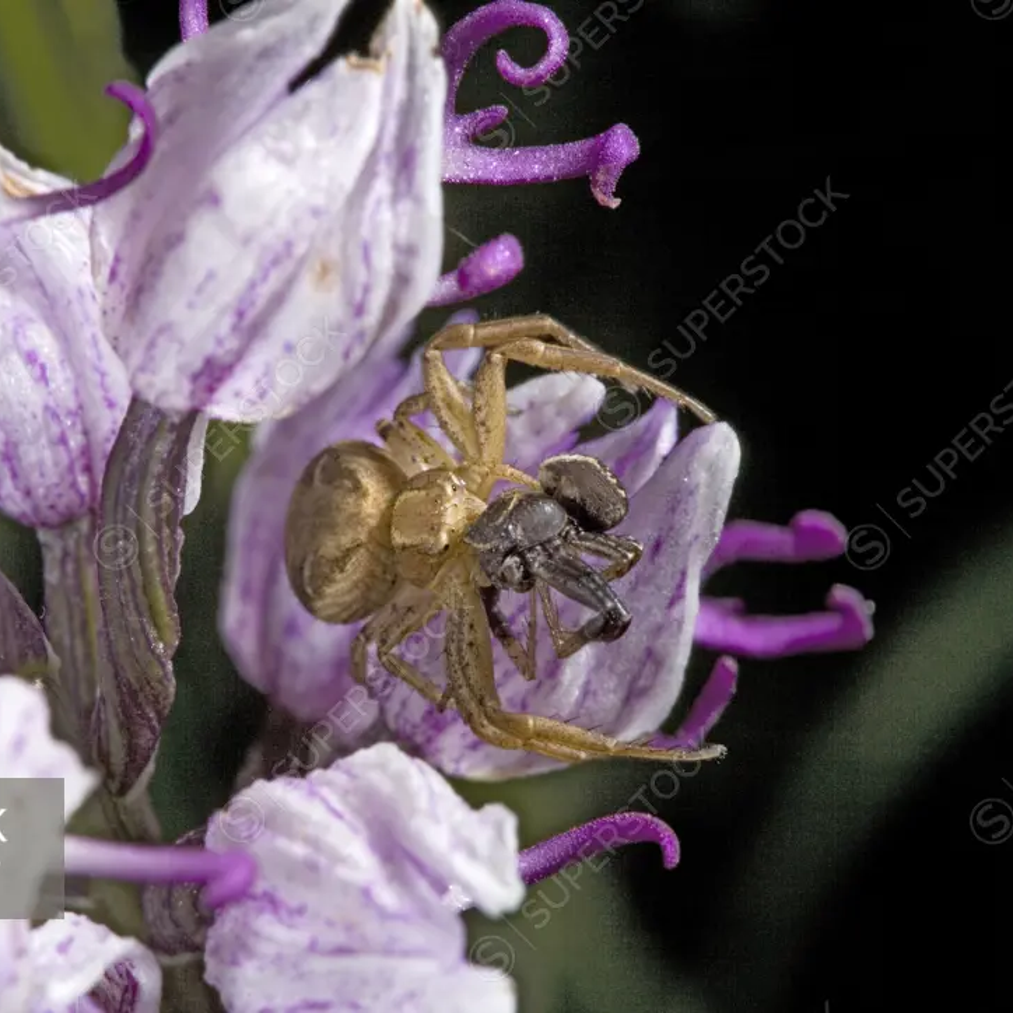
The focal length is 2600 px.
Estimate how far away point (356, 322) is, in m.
0.063
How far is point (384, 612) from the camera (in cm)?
7.0
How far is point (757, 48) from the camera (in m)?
0.078
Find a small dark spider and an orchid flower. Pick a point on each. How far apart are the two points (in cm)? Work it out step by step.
Small dark spider: at (556, 554), depth ≈ 6.7 cm
Orchid flower: at (592, 672), depth ≈ 6.8 cm
Gap across the image ≈ 0.3 cm
Depth gap = 6.8 - 6.7 = 0.1 cm
Total distance = sqrt(gap across the image^2 + depth gap^2) = sqrt(0.3^2 + 0.1^2) = 0.3 cm
